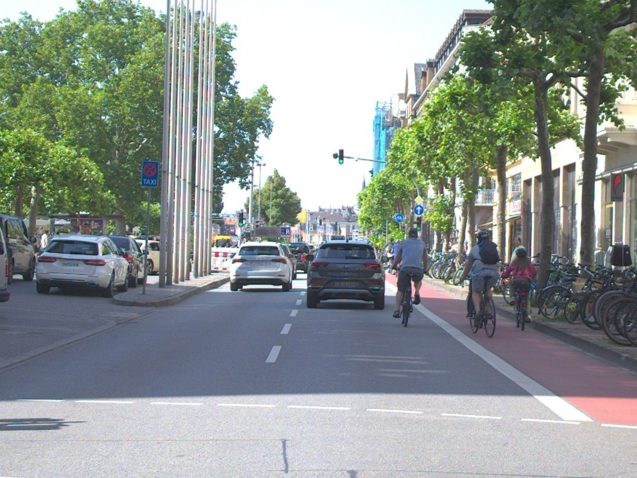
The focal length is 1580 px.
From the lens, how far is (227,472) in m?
10.3

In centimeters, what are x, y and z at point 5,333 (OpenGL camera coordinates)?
(-478, -142, -2414)

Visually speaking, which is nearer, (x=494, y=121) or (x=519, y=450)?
(x=519, y=450)

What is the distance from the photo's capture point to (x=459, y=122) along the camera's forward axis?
4774 centimetres

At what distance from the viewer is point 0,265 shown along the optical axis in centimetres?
2783

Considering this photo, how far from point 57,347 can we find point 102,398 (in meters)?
7.05

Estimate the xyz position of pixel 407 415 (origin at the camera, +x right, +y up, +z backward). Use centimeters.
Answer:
(78, -154, -1388)

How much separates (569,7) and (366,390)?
14071 millimetres

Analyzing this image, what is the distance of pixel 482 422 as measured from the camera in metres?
13.5

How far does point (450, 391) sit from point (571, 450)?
175 inches

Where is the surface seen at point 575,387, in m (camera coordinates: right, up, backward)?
(2.80, -1.60, -17.19)

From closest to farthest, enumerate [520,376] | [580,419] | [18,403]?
[580,419] < [18,403] < [520,376]

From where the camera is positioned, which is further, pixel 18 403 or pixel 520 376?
pixel 520 376

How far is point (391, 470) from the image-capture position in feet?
33.6

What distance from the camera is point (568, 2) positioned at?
92.6 feet

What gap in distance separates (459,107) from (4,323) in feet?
76.1

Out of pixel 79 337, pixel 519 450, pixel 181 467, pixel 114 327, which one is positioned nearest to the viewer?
pixel 181 467

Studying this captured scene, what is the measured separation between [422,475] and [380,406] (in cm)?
428

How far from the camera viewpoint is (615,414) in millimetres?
14574

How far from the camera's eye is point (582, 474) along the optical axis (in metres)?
10.5

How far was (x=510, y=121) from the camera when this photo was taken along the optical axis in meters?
44.8

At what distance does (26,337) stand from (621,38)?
43.1ft

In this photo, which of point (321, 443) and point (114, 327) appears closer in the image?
point (321, 443)
